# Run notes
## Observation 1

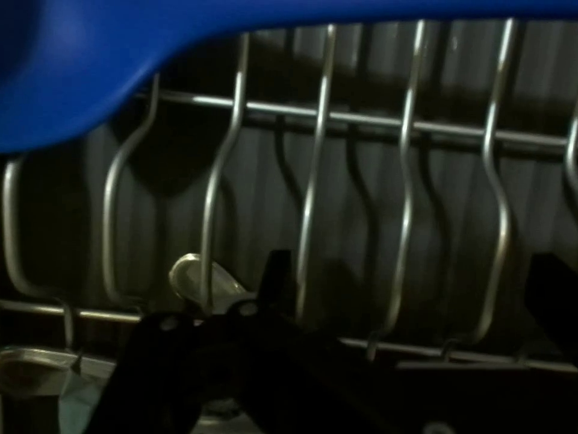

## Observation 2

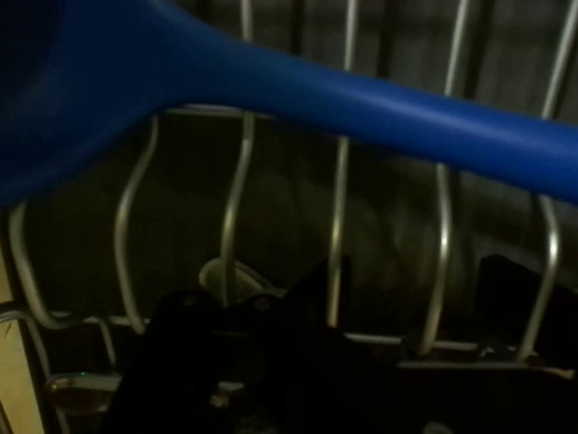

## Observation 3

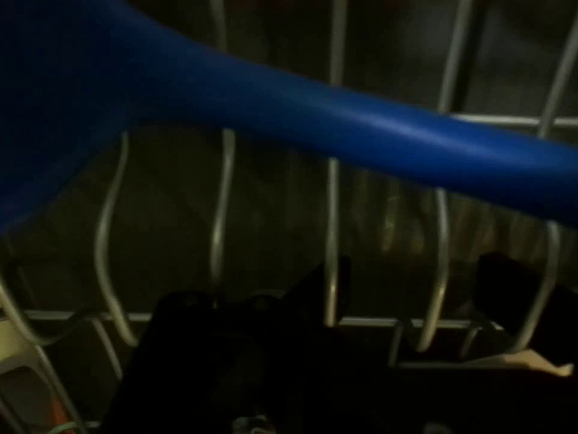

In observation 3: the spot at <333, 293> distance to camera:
12.6 cm
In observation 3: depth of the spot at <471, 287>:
18.4 cm
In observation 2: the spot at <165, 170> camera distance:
18.4 cm
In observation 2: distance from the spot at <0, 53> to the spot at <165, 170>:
6.4 cm
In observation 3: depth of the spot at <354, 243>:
18.3 cm
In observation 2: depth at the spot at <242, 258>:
19.1 cm
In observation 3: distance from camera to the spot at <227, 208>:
18.2 cm
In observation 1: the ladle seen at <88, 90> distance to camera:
14.9 cm
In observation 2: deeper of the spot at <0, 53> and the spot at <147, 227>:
the spot at <147, 227>
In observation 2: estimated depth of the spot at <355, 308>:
19.1 cm
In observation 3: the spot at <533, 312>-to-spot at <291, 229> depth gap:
6.5 cm
